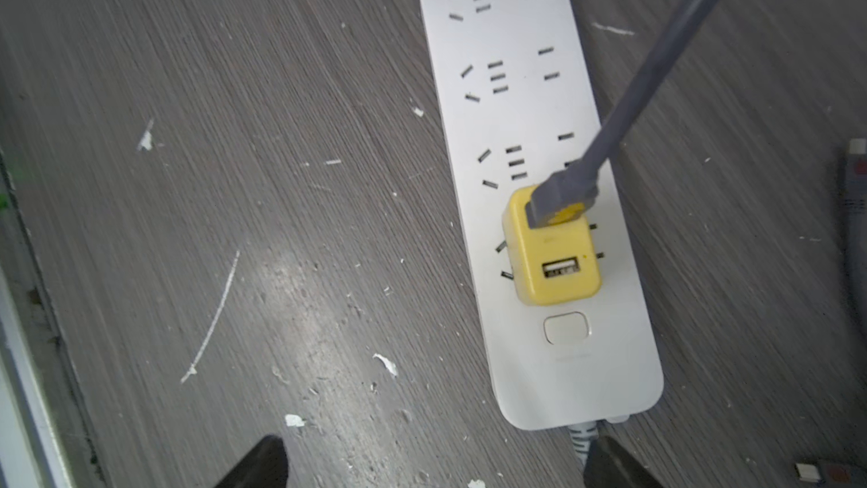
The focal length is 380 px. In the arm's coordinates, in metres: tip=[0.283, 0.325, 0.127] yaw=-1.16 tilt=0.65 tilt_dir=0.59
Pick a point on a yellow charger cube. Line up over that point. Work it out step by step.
Yellow charger cube: pixel (553, 257)
Going straight down, the gripper lands at: (473, 376)
Error right in the picture ≈ 0.032 m
Error up in the picture ≈ 0.049 m
Picture right, in the arm's axes = (cos(yaw), sin(yaw)) = (cos(-1.16), sin(-1.16)) = (0.399, -0.917)
Picture up, in the arm's axes = (-sin(yaw), cos(yaw)) = (0.917, 0.399)
Move = error right × picture right + error up × picture up = 0.032 × (0.399, -0.917) + 0.049 × (0.917, 0.399) = (0.058, -0.010) m
Target = tip + move = (0.283, 0.325) + (0.058, -0.010) = (0.341, 0.315) m
Length of the move = √(0.058² + (-0.010)²) = 0.059 m
Lined up before the move (within 0.02 m)? 0.059 ≥ 0.02, so no
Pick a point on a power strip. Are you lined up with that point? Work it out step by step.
Power strip: pixel (572, 357)
Going straight down, the gripper lands at: (473, 376)
Error right in the picture ≈ 0.045 m
Error up in the picture ≈ 0.013 m
Picture right, in the arm's axes = (cos(yaw), sin(yaw)) = (cos(-1.16), sin(-1.16)) = (0.399, -0.917)
Picture up, in the arm's axes = (-sin(yaw), cos(yaw)) = (0.917, 0.399)
Move = error right × picture right + error up × picture up = 0.045 × (0.399, -0.917) + 0.013 × (0.917, 0.399) = (0.030, -0.036) m
Target = tip + move = (0.283, 0.325) + (0.030, -0.036) = (0.313, 0.289) m
Length of the move = √(0.030² + (-0.036)²) = 0.047 m
Lined up (within 0.02 m)? 0.047 ≥ 0.02, so no
